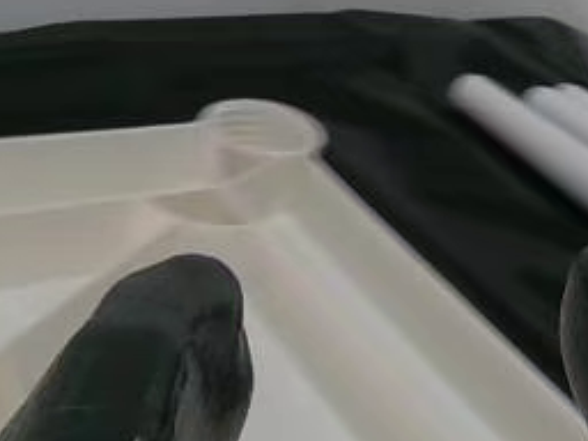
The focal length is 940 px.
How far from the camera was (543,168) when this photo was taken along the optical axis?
1.707 ft

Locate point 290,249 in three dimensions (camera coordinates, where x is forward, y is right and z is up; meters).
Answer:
(0.394, -0.001, -0.012)

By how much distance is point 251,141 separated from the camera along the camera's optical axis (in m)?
0.44

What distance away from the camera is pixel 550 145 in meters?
0.52

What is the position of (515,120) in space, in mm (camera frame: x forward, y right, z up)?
(539, 129, 58)

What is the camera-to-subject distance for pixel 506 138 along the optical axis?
0.54 metres

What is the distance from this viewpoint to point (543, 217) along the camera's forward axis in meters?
0.48

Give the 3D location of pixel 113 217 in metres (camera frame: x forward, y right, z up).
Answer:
(0.378, -0.072, 0.001)

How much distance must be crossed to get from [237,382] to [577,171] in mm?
441

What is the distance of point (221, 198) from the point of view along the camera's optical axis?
0.41m

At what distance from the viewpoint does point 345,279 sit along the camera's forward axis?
38.0 cm

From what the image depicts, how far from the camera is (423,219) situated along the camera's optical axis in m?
0.45

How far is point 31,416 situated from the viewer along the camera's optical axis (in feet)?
0.23
